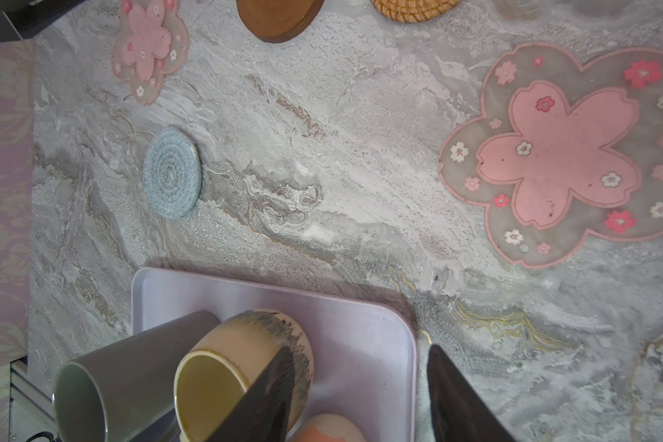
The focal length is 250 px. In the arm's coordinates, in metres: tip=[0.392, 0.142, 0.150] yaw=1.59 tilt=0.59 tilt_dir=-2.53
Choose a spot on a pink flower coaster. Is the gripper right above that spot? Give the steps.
Pink flower coaster: pixel (570, 168)
Spot straight below the gripper: (409, 280)
Gap right in the picture ≈ 0.117 m
Gap up in the picture ≈ 0.084 m
Picture right, in the arm's axes = (cos(yaw), sin(yaw)) = (cos(1.59), sin(1.59)) = (-0.019, 1.000)
Picture up, in the arm's axes = (-sin(yaw), cos(yaw)) = (-1.000, -0.019)
Move = gap right × picture right + gap up × picture up = 0.117 × (-0.019, 1.000) + 0.084 × (-1.000, -0.019) = (-0.086, 0.115) m
Goal = tip + move = (0.392, 0.142) + (-0.086, 0.115) = (0.306, 0.257) m
Distance to move = √((-0.086)² + 0.115²) = 0.144 m
Lined up (within 0.02 m)? 0.144 ≥ 0.02, so no
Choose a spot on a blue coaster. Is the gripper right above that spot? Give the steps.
Blue coaster: pixel (172, 161)
Spot straight below the gripper: (409, 280)
Gap right in the picture ≈ -0.298 m
Gap up in the picture ≈ 0.121 m
Picture right, in the arm's axes = (cos(yaw), sin(yaw)) = (cos(1.59), sin(1.59)) = (-0.019, 1.000)
Picture up, in the arm's axes = (-sin(yaw), cos(yaw)) = (-1.000, -0.019)
Move = gap right × picture right + gap up × picture up = -0.298 × (-0.019, 1.000) + 0.121 × (-1.000, -0.019) = (-0.115, -0.300) m
Goal = tip + move = (0.392, 0.142) + (-0.115, -0.300) = (0.277, -0.158) m
Distance to move = √((-0.115)² + (-0.300)²) = 0.321 m
Lined up (within 0.02 m)? 0.321 ≥ 0.02, so no
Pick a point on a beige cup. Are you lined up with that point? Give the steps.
Beige cup: pixel (226, 361)
Spot straight below the gripper: (409, 280)
Gap right in the picture ≈ -0.115 m
Gap up in the picture ≈ -0.044 m
Picture right, in the arm's axes = (cos(yaw), sin(yaw)) = (cos(1.59), sin(1.59)) = (-0.019, 1.000)
Picture up, in the arm's axes = (-sin(yaw), cos(yaw)) = (-1.000, -0.019)
Move = gap right × picture right + gap up × picture up = -0.115 × (-0.019, 1.000) + (-0.044) × (-1.000, -0.019) = (0.046, -0.114) m
Goal = tip + move = (0.392, 0.142) + (0.046, -0.114) = (0.438, 0.028) m
Distance to move = √(0.046² + (-0.114)²) = 0.123 m
Lined up (within 0.02 m)? 0.123 ≥ 0.02, so no
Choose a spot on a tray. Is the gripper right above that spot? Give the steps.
Tray: pixel (362, 339)
Spot straight below the gripper: (409, 280)
Gap right in the picture ≈ -0.044 m
Gap up in the picture ≈ -0.055 m
Picture right, in the arm's axes = (cos(yaw), sin(yaw)) = (cos(1.59), sin(1.59)) = (-0.019, 1.000)
Picture up, in the arm's axes = (-sin(yaw), cos(yaw)) = (-1.000, -0.019)
Move = gap right × picture right + gap up × picture up = -0.044 × (-0.019, 1.000) + (-0.055) × (-1.000, -0.019) = (0.056, -0.043) m
Goal = tip + move = (0.392, 0.142) + (0.056, -0.043) = (0.448, 0.099) m
Distance to move = √(0.056² + (-0.043)²) = 0.071 m
Lined up (within 0.02 m)? 0.071 ≥ 0.02, so no
